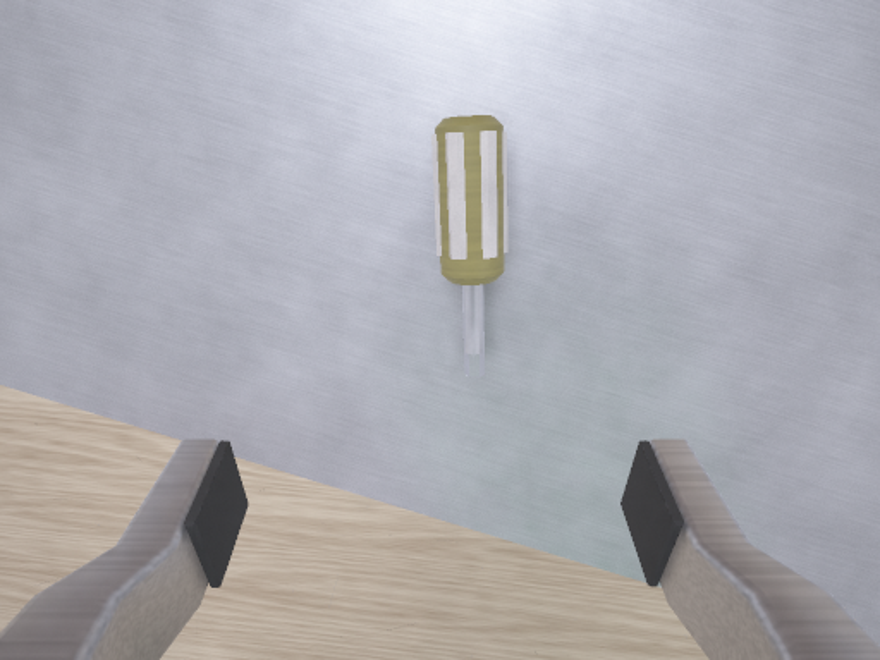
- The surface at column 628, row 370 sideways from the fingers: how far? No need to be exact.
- 8 centimetres to the right
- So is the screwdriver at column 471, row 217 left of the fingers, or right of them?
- right
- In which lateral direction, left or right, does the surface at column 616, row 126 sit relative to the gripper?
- right
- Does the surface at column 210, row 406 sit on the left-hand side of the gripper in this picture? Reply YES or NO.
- YES
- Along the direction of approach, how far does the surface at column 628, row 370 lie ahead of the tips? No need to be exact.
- 10 centimetres
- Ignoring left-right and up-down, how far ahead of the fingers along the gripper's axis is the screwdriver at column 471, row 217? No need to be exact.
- 10 centimetres
